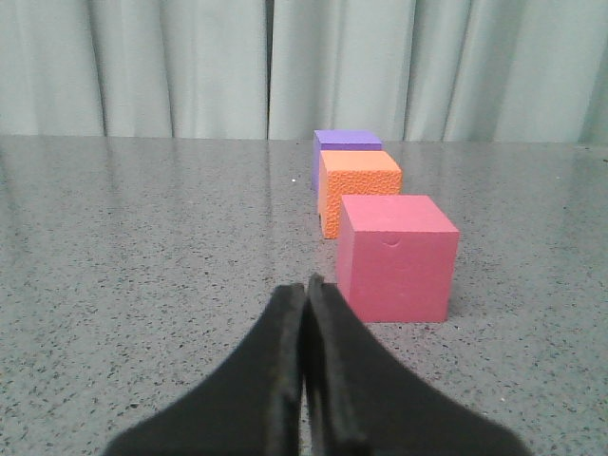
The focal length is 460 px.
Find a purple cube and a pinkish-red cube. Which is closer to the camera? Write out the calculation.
Purple cube: pixel (328, 140), depth ~ 46.5 cm
Pinkish-red cube: pixel (397, 241), depth ~ 26.0 cm
Depths: 26.0 < 46.5
Closer: pinkish-red cube
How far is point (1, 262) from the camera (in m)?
0.334
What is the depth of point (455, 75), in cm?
70.9
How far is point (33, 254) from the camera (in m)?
0.347
